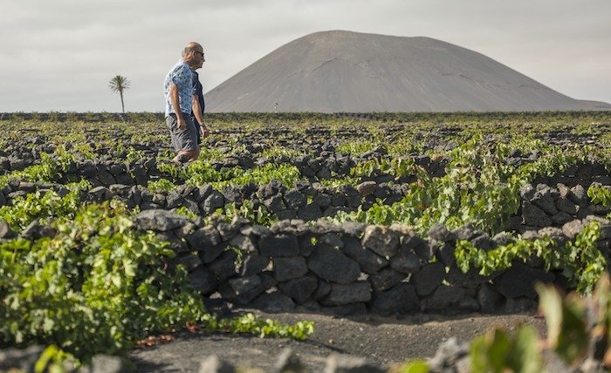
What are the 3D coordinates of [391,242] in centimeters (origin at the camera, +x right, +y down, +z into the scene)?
(97, 63, 797)

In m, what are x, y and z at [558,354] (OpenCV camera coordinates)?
(1.26, 0.84, 3.53)

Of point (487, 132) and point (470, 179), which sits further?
point (487, 132)

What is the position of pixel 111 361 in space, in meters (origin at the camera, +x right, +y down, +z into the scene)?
(-1.00, 0.91, 3.66)

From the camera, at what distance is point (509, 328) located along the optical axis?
771 cm

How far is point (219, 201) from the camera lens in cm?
1252

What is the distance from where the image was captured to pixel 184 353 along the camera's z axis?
19.8ft

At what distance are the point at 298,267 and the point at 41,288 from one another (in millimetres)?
3101

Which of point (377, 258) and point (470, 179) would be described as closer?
point (377, 258)

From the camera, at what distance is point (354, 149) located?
2400 centimetres

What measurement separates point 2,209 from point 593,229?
8291 mm

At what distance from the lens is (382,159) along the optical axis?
17.8 m

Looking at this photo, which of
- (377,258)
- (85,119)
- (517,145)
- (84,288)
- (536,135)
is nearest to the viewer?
(84,288)

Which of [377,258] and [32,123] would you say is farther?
[32,123]

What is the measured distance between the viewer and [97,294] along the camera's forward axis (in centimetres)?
669

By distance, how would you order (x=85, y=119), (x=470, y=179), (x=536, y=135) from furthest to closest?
1. (x=85, y=119)
2. (x=536, y=135)
3. (x=470, y=179)

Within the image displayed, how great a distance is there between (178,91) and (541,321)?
29.1 feet

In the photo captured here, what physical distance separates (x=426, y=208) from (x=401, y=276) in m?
3.50

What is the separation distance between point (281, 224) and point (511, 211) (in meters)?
4.71

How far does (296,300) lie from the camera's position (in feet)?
26.0

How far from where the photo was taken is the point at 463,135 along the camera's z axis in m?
37.4

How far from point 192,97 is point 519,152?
30.9 ft

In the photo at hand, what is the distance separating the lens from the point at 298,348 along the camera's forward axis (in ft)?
21.5
